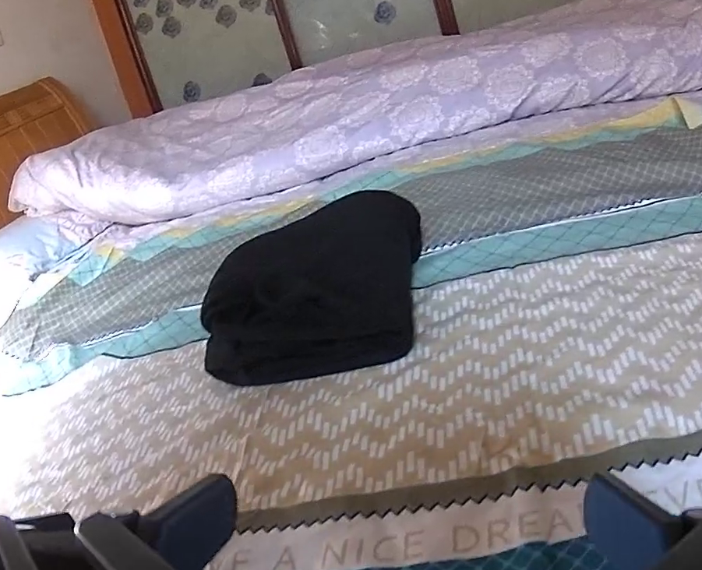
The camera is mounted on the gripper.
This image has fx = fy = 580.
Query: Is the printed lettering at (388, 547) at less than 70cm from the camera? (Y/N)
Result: Y
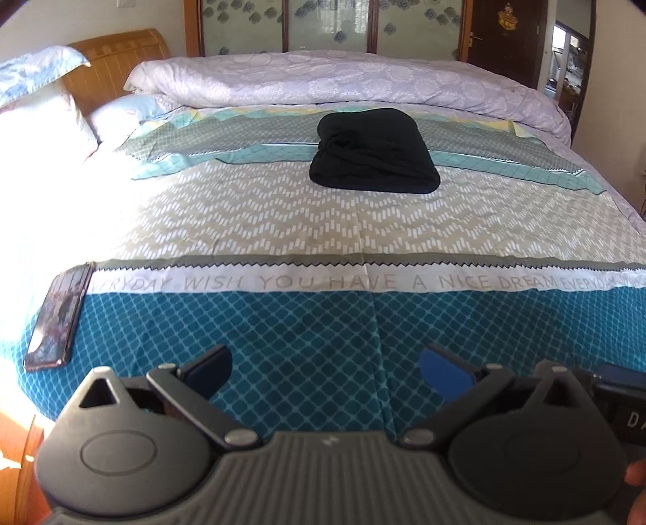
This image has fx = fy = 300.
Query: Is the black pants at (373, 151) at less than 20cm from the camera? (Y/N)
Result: N
